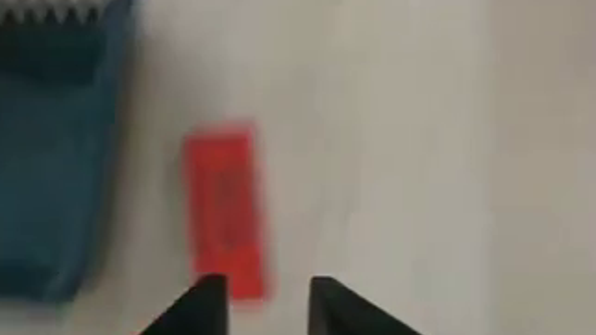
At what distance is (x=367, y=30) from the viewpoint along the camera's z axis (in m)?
0.196

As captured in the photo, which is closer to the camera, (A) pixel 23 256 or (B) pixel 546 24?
(A) pixel 23 256

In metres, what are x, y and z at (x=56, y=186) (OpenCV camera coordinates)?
(-0.073, 0.005, 0.172)

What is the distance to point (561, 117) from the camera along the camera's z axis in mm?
185

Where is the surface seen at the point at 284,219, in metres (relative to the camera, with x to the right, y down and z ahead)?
(-0.005, 0.015, 0.171)

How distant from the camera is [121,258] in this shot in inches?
6.52

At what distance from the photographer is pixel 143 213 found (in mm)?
171

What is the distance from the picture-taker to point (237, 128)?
0.595 feet

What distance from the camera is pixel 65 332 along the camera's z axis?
6.18 inches

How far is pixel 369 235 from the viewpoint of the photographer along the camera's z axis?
17.0cm

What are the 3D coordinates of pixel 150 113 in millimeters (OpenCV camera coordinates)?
(-46, -17, 184)

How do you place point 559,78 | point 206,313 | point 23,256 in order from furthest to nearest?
point 559,78
point 23,256
point 206,313

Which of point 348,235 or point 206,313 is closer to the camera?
point 206,313

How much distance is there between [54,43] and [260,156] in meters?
0.080

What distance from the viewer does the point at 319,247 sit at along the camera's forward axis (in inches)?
6.63

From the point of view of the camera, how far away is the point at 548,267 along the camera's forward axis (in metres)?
0.168

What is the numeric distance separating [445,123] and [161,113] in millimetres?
85

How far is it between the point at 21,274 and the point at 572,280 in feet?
0.492

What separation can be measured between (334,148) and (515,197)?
5.1 cm

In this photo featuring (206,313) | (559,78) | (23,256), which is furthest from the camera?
(559,78)

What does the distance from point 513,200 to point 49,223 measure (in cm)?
13.2

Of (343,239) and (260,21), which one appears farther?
(260,21)
